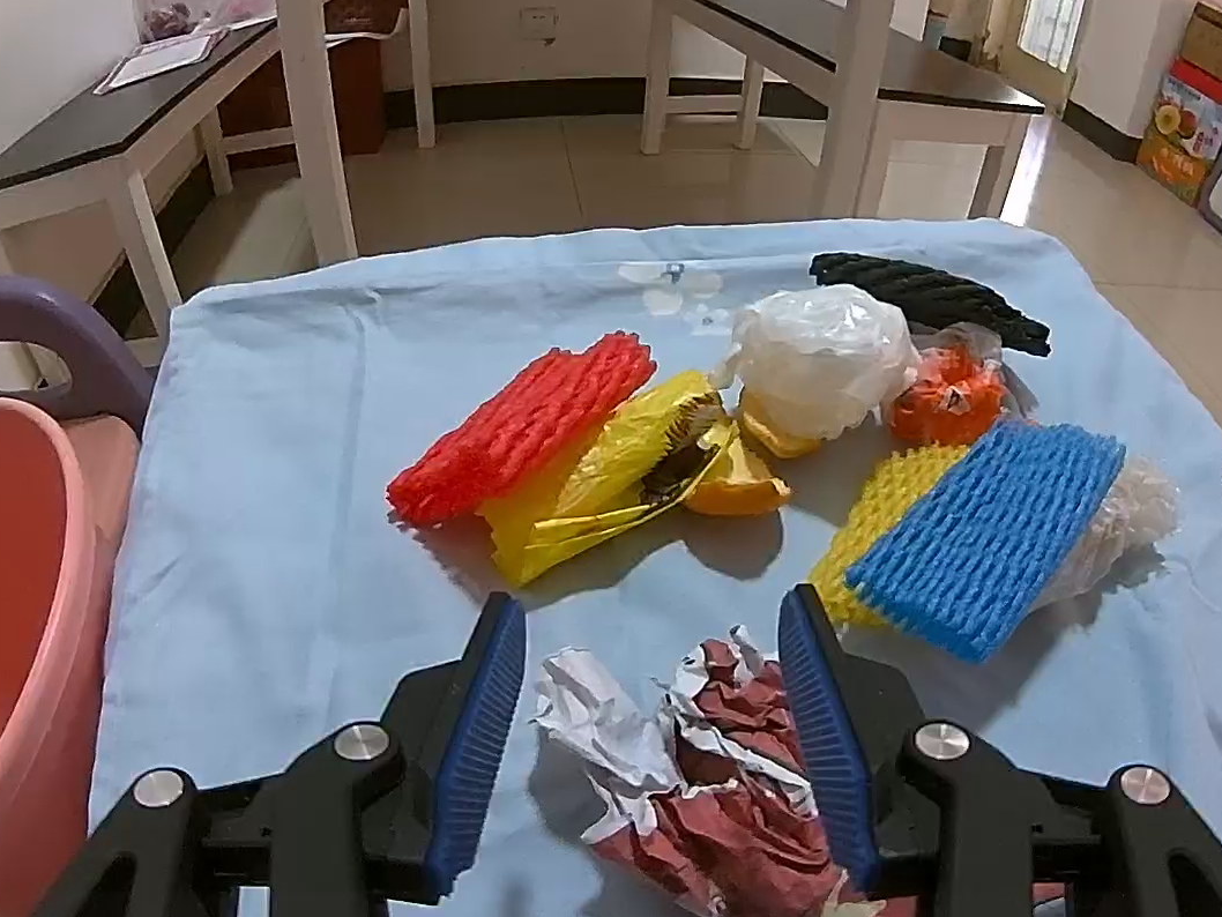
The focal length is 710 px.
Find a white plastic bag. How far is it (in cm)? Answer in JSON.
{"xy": [818, 358], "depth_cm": 23.6}
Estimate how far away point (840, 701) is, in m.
0.088
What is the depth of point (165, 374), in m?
0.271
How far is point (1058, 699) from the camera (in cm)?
19.7
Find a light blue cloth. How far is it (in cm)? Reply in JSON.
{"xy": [273, 603], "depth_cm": 20.3}
